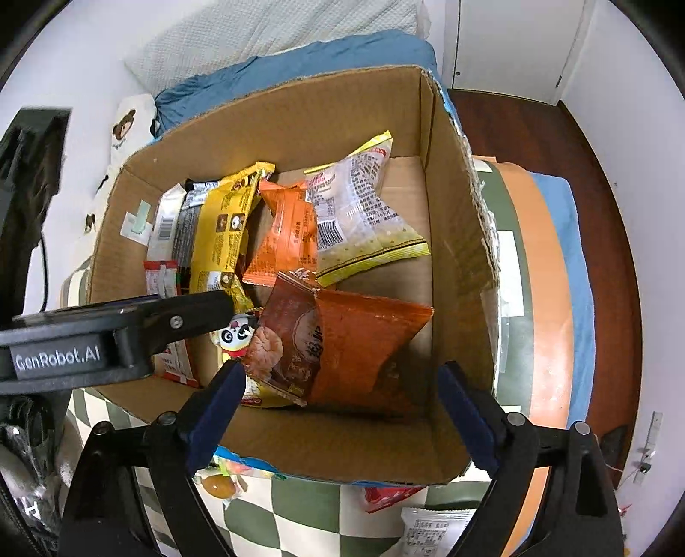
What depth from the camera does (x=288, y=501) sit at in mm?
202

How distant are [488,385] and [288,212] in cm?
18.7

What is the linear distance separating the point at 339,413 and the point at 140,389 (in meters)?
0.193

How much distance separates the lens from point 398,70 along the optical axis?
0.439 ft

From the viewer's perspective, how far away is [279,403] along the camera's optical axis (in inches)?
7.86

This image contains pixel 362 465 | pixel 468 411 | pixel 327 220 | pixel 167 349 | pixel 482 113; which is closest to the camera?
pixel 468 411

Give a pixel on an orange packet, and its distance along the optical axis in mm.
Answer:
(369, 343), 167 mm

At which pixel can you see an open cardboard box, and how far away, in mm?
(454, 223), 144 mm

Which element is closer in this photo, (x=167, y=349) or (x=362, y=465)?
(x=362, y=465)

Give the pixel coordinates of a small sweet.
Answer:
(218, 485)

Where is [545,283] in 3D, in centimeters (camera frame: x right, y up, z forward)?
(17.3, 0.7, 17.3)

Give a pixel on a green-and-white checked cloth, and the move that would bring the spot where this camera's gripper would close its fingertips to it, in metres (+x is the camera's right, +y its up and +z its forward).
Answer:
(308,513), offset (-0.033, -0.185, 0.065)

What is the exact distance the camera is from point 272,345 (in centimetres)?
19.1

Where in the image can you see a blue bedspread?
(299,64)

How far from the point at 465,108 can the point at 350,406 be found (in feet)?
5.571

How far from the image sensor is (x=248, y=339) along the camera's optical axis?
0.668 ft

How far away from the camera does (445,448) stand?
0.112 m

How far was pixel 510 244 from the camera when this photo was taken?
190mm

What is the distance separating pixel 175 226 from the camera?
24.2cm

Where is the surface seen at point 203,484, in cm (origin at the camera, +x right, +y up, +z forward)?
(-16.6, -23.2, 22.4)

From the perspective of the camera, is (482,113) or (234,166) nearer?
(234,166)

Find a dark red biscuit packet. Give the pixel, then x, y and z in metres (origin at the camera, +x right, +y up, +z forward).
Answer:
[291,337], at (-0.037, -0.034, 0.196)

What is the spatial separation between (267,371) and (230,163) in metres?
0.211
